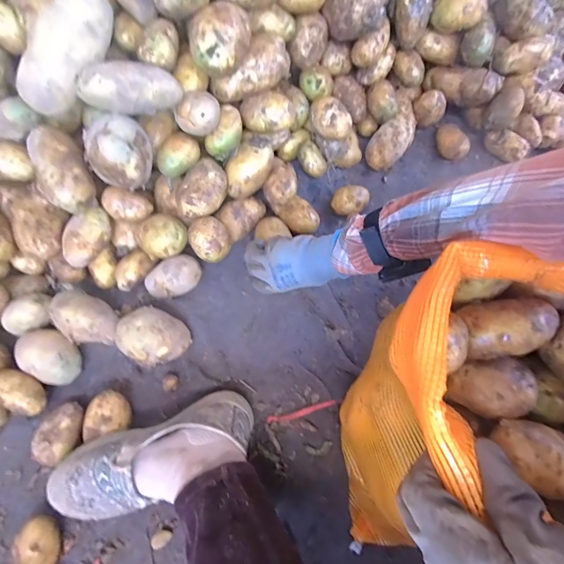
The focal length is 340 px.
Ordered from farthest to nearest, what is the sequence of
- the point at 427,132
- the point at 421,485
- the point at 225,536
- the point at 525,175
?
1. the point at 427,132
2. the point at 225,536
3. the point at 525,175
4. the point at 421,485

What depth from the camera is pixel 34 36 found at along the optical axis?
1.331 ft

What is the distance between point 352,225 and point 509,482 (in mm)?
268

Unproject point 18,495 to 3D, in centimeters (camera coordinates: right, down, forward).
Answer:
(-33.8, 27.5, 43.2)

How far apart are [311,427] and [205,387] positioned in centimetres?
15.8

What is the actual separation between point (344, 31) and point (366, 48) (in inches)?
1.80

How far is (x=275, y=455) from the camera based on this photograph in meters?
0.449

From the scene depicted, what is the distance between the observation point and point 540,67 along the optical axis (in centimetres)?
61.6

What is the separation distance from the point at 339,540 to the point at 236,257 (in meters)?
0.416

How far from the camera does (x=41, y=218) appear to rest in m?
0.495

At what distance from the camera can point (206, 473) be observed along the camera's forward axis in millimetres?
357

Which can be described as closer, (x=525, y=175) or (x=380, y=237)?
(x=525, y=175)

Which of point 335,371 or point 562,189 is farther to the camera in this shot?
point 335,371

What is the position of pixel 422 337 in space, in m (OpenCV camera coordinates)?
(0.097, 0.038, 0.232)

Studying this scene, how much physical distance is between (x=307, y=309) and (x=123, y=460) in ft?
1.019

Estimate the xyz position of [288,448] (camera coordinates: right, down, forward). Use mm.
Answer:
(8, 225, 455)

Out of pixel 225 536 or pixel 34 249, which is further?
pixel 34 249

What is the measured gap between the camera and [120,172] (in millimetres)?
456

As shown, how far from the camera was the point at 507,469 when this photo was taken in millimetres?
194

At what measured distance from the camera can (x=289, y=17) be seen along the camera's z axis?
0.516 meters

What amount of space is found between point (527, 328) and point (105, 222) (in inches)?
20.68

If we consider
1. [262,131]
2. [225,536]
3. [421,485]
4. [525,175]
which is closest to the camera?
[421,485]

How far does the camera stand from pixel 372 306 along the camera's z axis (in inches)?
21.28
